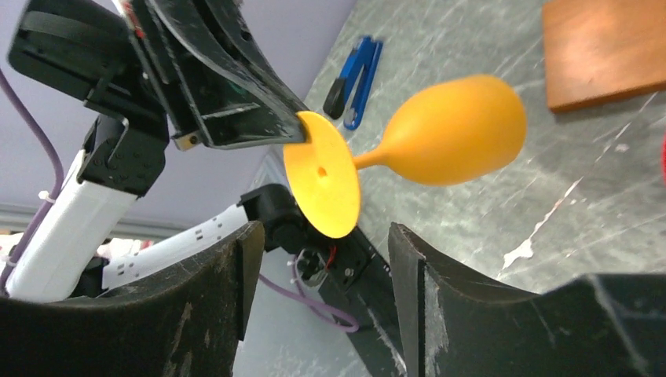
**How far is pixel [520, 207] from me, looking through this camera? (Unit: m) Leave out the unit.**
0.350

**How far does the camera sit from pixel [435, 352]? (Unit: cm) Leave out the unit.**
7.6

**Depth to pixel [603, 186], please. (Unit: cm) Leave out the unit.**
30.2

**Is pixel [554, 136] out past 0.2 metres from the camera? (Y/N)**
Y

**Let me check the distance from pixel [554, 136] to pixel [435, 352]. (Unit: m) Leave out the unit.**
0.339

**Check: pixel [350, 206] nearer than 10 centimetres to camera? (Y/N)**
N

